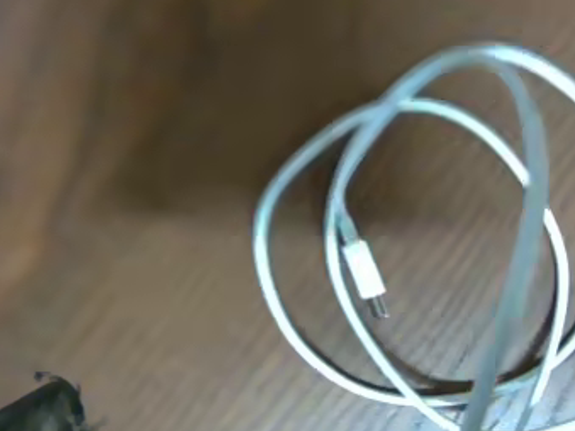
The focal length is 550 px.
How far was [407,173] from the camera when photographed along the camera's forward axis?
0.550 feet

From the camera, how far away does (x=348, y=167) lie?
6.59 inches

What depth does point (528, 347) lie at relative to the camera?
16.2cm

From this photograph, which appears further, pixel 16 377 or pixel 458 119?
pixel 16 377

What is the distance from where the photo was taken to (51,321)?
0.183m

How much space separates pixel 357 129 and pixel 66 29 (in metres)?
0.098

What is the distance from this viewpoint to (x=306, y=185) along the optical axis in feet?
0.563

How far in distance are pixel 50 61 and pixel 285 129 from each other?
7.9 cm

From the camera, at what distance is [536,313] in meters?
0.162

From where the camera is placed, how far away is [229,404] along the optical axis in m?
0.175

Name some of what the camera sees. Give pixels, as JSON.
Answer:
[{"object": "short coiled white cord", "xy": [535, 192]}]

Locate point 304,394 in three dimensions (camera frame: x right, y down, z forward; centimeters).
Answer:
(0.6, 5.7, 17.2)

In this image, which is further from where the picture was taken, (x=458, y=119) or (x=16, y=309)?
(x=16, y=309)

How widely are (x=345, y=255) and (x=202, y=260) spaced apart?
0.149 feet

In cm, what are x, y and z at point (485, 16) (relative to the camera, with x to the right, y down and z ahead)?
(6.0, -6.0, 16.5)

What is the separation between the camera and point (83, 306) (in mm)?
182

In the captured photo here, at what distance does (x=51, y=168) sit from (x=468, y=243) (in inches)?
5.28
